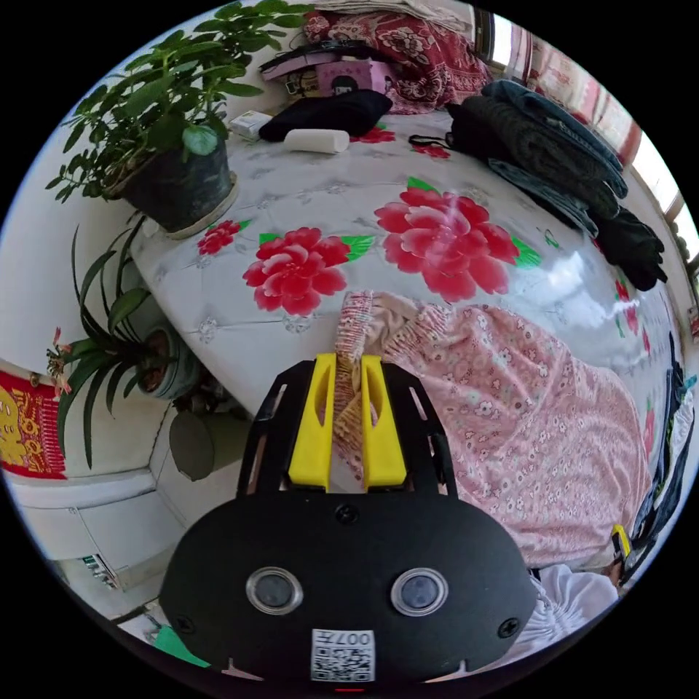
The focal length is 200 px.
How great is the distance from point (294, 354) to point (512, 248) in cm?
35.6

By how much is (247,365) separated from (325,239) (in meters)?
0.19

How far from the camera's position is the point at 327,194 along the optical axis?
10.92 inches

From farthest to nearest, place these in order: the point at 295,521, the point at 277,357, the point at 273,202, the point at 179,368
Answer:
the point at 179,368, the point at 273,202, the point at 277,357, the point at 295,521

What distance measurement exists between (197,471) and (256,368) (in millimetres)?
858

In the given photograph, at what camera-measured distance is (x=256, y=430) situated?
74mm

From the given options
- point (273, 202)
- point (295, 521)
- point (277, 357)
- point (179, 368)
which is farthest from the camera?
point (179, 368)

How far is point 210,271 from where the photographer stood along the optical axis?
25.3 centimetres

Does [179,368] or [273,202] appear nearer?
[273,202]

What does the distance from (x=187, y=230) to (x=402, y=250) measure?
383 mm

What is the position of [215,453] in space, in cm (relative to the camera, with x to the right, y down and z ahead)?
(-58.2, 42.1, 70.6)

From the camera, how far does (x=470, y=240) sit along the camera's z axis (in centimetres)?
24.1

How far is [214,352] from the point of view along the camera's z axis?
223 mm

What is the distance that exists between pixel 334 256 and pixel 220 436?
0.89 m

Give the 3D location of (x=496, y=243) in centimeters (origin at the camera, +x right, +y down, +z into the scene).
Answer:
(22.0, -16.9, 23.8)

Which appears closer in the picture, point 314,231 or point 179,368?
point 314,231

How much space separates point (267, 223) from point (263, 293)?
5.50 inches

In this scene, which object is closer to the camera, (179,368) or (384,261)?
(384,261)

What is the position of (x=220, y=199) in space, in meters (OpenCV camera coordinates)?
(-0.240, -0.283, 0.263)

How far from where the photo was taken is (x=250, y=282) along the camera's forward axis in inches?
9.51

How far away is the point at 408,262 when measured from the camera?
23.8cm

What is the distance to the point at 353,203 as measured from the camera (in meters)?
0.27

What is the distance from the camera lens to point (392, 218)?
256mm
